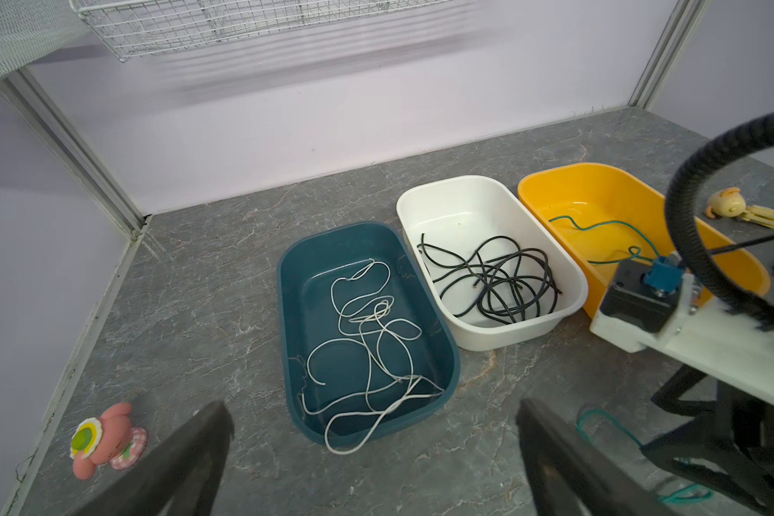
1. the move, not forward, that aims the claw at the pink toy (cm)?
24.2 left; 18.1 down
2. Which one's nearer to the gripper jaws — the blue bin at pixel column 325, row 256 or the white bin at pixel column 462, row 210?
blue bin
3. How far in front of the end effector tip, along its axis, is the pink toy (cm)? Digits only.
11.3
